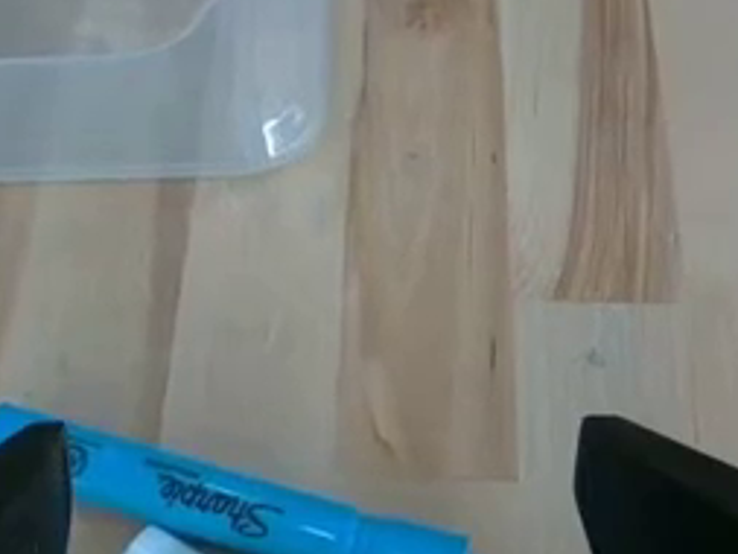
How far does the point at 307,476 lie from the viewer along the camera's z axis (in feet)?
0.745

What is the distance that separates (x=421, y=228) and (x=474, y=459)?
66 mm

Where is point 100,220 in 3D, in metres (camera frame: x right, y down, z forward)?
(-0.077, -0.016, 0.265)

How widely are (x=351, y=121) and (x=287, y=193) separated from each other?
0.100 feet

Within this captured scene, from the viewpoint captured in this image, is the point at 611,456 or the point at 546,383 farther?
the point at 546,383

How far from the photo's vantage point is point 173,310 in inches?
9.84

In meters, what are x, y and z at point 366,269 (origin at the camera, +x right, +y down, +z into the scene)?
(-0.001, -0.002, 0.255)

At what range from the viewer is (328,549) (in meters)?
0.204

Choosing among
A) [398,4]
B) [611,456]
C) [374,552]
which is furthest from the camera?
[398,4]

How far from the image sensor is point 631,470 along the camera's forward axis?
0.098 m

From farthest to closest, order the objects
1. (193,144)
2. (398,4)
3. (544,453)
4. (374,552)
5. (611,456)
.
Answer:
(398,4), (193,144), (544,453), (374,552), (611,456)

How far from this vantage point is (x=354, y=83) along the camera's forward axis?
0.286m

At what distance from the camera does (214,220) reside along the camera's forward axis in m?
0.264

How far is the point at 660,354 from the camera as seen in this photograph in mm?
241

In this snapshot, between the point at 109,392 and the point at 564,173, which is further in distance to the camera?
the point at 564,173

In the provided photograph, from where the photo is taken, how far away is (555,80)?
0.934 feet

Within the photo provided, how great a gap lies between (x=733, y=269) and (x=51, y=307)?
178 mm

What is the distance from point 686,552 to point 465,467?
0.141m

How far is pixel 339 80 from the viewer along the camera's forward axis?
11.29 inches

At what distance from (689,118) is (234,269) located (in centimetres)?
13.3

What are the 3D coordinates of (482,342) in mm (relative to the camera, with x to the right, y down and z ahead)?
(28, 17, 244)

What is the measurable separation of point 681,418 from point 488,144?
9.1cm

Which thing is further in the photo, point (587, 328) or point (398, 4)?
point (398, 4)
